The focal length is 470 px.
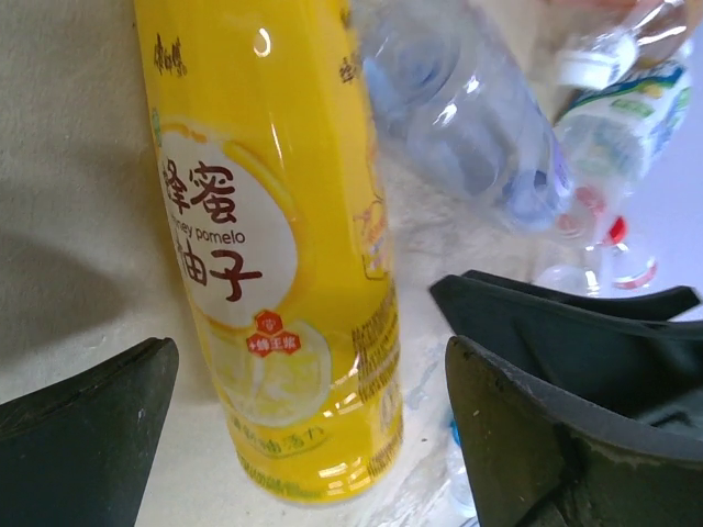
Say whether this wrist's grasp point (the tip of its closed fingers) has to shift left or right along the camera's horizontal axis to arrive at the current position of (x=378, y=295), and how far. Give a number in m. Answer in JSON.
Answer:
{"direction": "right", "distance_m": 0.021}

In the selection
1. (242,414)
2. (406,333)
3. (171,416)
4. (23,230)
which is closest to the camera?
(23,230)

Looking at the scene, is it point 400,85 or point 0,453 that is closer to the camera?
point 0,453

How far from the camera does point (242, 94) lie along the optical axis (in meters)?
0.107

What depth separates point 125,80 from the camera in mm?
130

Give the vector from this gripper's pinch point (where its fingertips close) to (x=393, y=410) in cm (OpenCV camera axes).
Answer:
(2.8, 2.5, 1.7)

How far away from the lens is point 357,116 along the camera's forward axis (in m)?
0.126

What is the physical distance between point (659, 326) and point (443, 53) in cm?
13.1

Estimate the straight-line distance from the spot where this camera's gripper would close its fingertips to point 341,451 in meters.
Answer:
0.037

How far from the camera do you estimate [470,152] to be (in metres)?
0.215

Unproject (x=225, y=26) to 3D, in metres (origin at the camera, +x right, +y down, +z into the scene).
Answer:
(-0.028, -0.052, 0.102)

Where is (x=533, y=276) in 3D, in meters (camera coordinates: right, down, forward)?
(0.166, 0.012, 0.439)

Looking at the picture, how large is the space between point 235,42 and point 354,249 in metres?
0.059

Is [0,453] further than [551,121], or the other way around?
[551,121]

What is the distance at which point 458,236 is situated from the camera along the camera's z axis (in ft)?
1.018

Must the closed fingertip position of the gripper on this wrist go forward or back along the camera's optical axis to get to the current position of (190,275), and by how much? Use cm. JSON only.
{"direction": "back", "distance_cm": 1.9}

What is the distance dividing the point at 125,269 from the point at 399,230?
147mm

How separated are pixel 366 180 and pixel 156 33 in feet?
0.205

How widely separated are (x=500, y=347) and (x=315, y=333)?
0.092m

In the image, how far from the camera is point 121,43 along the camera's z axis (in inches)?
4.95

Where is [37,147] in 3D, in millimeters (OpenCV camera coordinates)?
(-82, -30, 120)

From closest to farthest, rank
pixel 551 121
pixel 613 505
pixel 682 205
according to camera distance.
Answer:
pixel 613 505 → pixel 551 121 → pixel 682 205

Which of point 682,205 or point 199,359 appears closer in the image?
point 199,359

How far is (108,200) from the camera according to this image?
5.43 inches

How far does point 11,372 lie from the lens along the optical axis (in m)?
0.135

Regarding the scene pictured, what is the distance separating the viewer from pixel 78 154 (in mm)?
128

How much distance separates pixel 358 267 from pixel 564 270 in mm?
346
